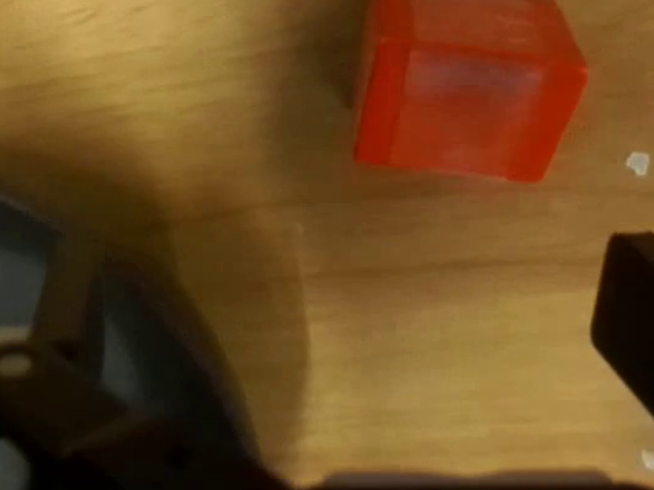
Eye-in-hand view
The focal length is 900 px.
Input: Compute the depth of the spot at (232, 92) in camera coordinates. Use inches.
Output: 8.6 in
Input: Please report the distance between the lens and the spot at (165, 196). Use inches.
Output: 8.8 in
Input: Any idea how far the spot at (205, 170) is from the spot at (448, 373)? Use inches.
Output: 3.2 in
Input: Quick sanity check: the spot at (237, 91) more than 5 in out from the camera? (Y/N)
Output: Y
